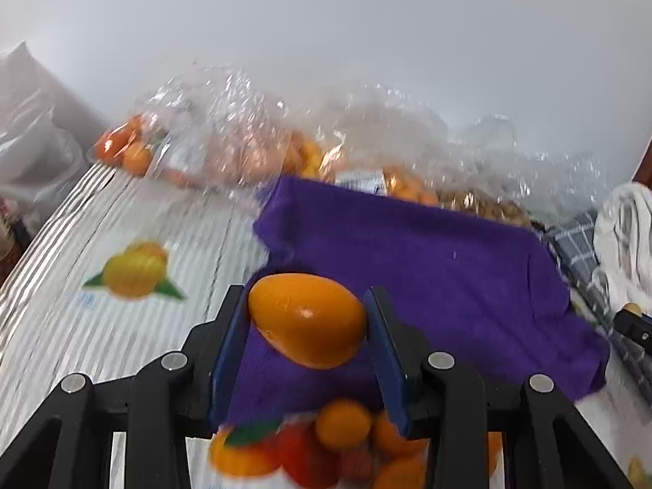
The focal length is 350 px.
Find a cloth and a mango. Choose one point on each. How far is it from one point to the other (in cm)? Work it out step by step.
Cloth: at (425, 267), depth ≈ 33.4 cm
Mango: at (307, 318), depth ≈ 10.2 cm
Gap across the image ≈ 12.3 cm
Depth gap = 33.4 − 10.2 = 23.2 cm
Distance = √(gap across the image² + depth gap²) = √(12.3² + 23.2²) = 26.3 cm
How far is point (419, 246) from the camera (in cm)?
36.1
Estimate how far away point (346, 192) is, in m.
0.354
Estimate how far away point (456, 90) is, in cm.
42.4
